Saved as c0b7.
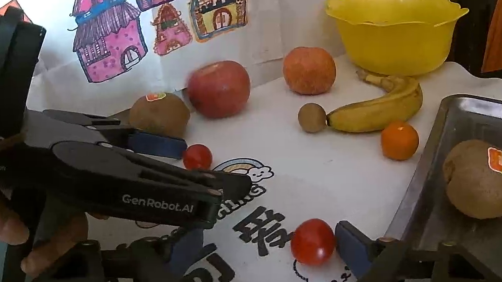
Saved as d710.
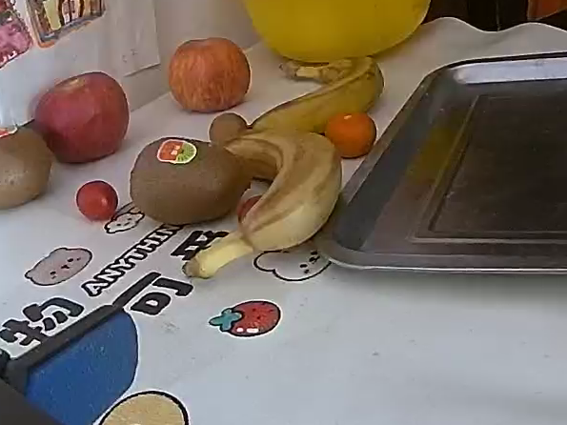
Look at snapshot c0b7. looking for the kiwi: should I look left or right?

right

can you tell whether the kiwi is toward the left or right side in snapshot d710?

left

